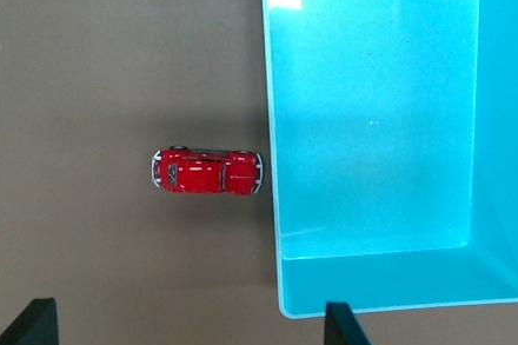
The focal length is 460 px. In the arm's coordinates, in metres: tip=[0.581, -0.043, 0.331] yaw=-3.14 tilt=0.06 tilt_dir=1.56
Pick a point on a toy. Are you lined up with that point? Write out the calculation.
Toy: at (181, 170)
Spot straight below the gripper: (212, 154)
Offset right in the picture ≈ -0.030 m
Offset up in the picture ≈ -0.013 m
Picture right, in the arm's axes = (cos(yaw), sin(yaw)) = (cos(-3.14), sin(-3.14)) = (-1.000, -0.002)
Picture up, in the arm's axes = (-sin(yaw), cos(yaw)) = (0.002, -1.000)
Move = offset right × picture right + offset up × picture up = -0.030 × (-1.000, -0.002) + (-0.013) × (0.002, -1.000) = (0.030, 0.013) m
Target = tip + move = (0.581, -0.043) + (0.030, 0.013) = (0.611, -0.030) m
Length of the move = √(0.030² + 0.013²) = 0.033 m
Lined up (within 0.02 m)? 0.033 ≥ 0.02, so no
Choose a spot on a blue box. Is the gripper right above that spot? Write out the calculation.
Blue box: at (409, 54)
Spot straight below the gripper: (212, 154)
Offset right in the picture ≈ 0.206 m
Offset up in the picture ≈ 0.100 m
Picture right, in the arm's axes = (cos(yaw), sin(yaw)) = (cos(-3.14), sin(-3.14)) = (-1.000, -0.002)
Picture up, in the arm's axes = (-sin(yaw), cos(yaw)) = (0.002, -1.000)
Move = offset right × picture right + offset up × picture up = 0.206 × (-1.000, -0.002) + 0.100 × (0.002, -1.000) = (-0.206, -0.100) m
Target = tip + move = (0.581, -0.043) + (-0.206, -0.100) = (0.375, -0.143) m
Length of the move = √((-0.206)² + (-0.100)²) = 0.229 m
Lined up (within 0.02 m)? 0.229 ≥ 0.02, so no
